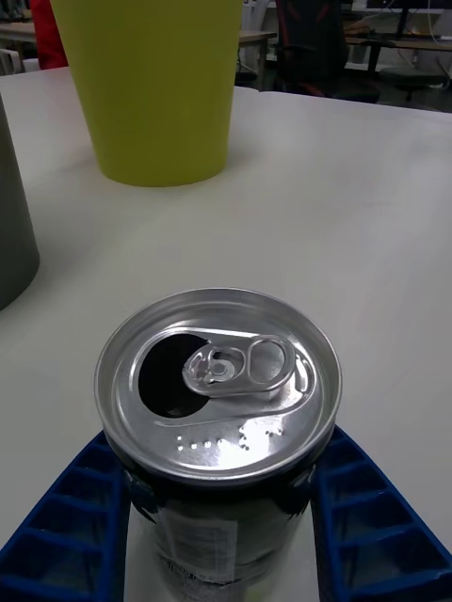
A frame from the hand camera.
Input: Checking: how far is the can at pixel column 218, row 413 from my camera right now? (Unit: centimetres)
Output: 7.5 centimetres
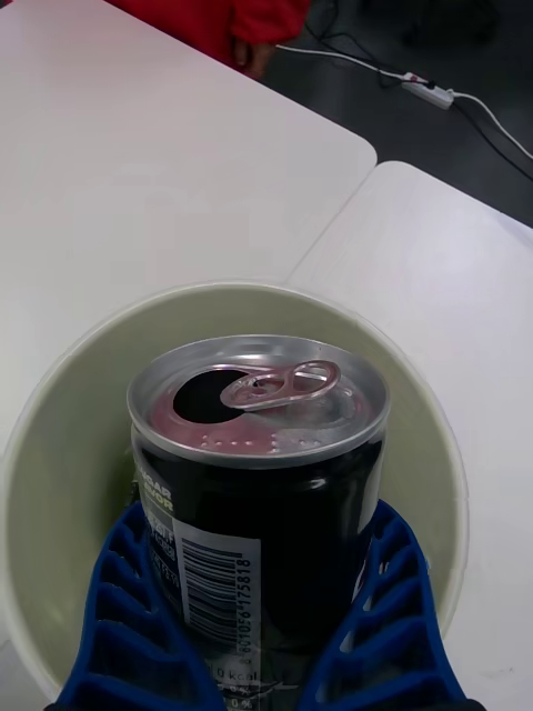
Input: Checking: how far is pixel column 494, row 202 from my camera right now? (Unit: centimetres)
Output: 166.9 centimetres
